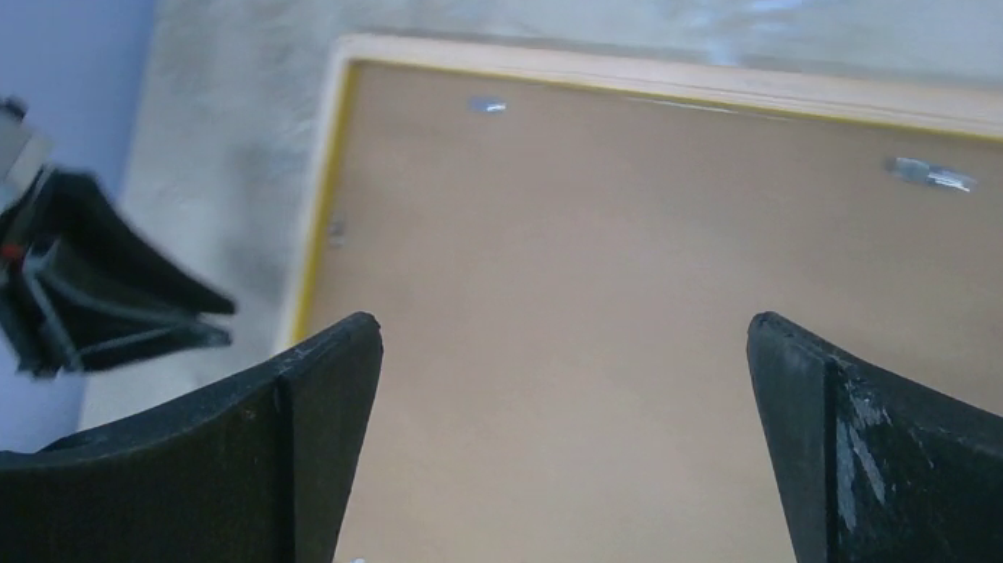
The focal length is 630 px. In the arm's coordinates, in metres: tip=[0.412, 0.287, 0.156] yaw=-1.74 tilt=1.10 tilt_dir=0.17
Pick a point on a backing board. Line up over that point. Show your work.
Backing board: pixel (640, 307)
Spot straight below the gripper: (746, 324)
Gap right in the picture ≈ -0.050 m
Gap up in the picture ≈ 0.008 m
Picture right, in the arm's axes = (cos(yaw), sin(yaw)) = (cos(-1.74), sin(-1.74)) = (-0.168, -0.986)
Picture up, in the arm's axes = (-sin(yaw), cos(yaw)) = (0.986, -0.168)
Move = gap right × picture right + gap up × picture up = -0.050 × (-0.168, -0.986) + 0.008 × (0.986, -0.168) = (0.016, 0.048) m
Goal = tip + move = (0.412, 0.287) + (0.016, 0.048) = (0.428, 0.335) m
Distance to move = √(0.016² + 0.048²) = 0.051 m
Lined up already (within 0.02 m)? 0.051 ≥ 0.02, so no
